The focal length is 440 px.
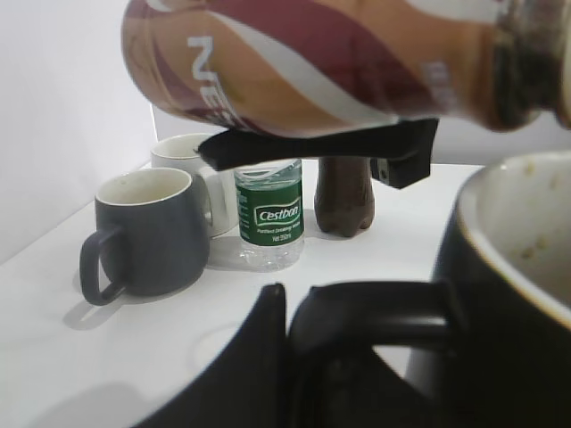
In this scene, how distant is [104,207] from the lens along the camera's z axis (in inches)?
13.02

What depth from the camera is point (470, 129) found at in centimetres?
60.2

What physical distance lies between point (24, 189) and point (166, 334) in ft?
0.78

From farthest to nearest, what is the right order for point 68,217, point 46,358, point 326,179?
point 68,217 → point 326,179 → point 46,358

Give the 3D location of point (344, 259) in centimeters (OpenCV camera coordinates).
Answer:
(5.4, 5.5, 39.9)

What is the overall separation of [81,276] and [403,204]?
33.8 cm

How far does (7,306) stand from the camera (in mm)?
358

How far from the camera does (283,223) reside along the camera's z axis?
0.37 m

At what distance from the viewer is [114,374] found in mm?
288

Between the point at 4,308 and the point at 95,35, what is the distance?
13.41 inches

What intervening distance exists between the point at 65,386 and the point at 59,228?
235mm

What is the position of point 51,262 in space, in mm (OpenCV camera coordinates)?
(-220, 60, 415)

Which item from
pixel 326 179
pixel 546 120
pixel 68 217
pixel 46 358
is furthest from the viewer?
pixel 546 120

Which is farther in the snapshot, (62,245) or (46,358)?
(62,245)

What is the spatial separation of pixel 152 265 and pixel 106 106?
306 mm

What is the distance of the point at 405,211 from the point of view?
48.2cm

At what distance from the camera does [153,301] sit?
0.35m

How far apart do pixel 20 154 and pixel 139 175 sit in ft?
0.46

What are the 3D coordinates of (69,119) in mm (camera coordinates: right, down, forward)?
(-244, -89, 499)

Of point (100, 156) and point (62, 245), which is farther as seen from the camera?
point (100, 156)

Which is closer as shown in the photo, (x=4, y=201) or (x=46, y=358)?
(x=46, y=358)

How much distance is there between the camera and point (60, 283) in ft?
1.26

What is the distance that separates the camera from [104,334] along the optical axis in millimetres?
323
